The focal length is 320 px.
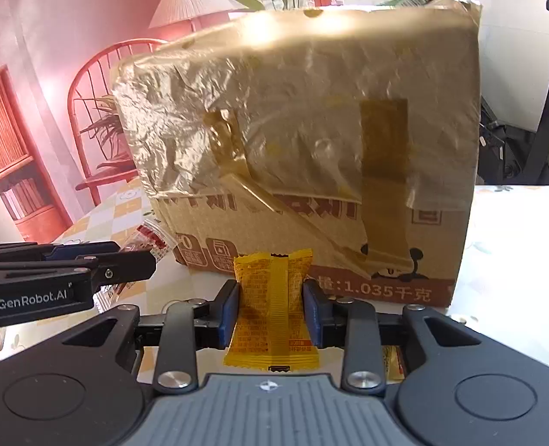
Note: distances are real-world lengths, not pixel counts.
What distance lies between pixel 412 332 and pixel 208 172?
193mm

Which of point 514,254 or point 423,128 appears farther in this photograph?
point 514,254

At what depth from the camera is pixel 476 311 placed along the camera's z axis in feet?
0.695

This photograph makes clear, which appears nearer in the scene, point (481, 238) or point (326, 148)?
point (326, 148)

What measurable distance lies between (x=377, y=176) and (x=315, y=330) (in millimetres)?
114

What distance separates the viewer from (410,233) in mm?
197

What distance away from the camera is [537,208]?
285 millimetres

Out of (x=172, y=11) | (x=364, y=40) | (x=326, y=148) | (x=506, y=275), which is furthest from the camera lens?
(x=172, y=11)

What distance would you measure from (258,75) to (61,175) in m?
0.823

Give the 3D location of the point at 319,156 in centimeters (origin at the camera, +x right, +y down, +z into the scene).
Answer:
(2.7, -4.0, 19.1)

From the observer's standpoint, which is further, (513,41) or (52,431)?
(513,41)

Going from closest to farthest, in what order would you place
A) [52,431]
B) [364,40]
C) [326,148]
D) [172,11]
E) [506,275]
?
[52,431] < [364,40] < [326,148] < [506,275] < [172,11]

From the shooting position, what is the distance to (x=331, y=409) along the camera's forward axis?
50 millimetres

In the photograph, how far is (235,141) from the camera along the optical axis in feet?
0.685

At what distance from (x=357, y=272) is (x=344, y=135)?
10.7 centimetres

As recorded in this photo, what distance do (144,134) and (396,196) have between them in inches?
7.84

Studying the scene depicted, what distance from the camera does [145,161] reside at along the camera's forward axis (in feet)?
0.867

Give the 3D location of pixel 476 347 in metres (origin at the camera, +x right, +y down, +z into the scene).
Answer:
(0.048, 0.030, 0.061)

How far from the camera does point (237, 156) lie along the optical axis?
0.704 feet

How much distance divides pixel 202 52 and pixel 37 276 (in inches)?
6.05

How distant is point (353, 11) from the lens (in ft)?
0.427

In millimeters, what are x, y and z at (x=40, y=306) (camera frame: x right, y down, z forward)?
(-94, 35, 103)

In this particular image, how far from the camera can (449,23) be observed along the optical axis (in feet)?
0.385
